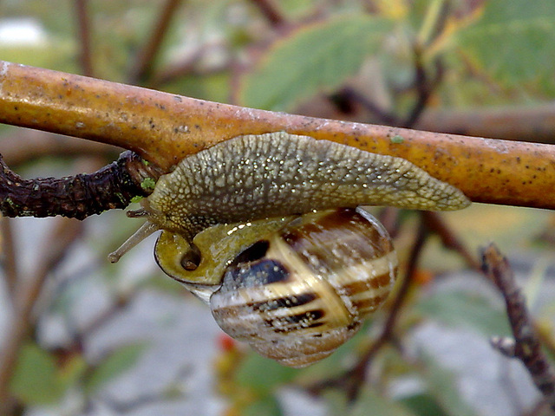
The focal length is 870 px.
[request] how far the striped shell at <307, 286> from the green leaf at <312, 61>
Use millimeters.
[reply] Roughly 45mm in a straight line.
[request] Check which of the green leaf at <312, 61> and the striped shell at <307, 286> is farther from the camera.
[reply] The green leaf is farther.
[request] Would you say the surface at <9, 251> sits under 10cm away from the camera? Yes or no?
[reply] No
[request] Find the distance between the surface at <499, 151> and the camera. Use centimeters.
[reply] The depth is 8.8cm.
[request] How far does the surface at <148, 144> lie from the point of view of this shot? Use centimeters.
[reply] Maybe 8.7cm.
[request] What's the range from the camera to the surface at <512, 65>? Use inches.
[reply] I'd estimate 5.2in.
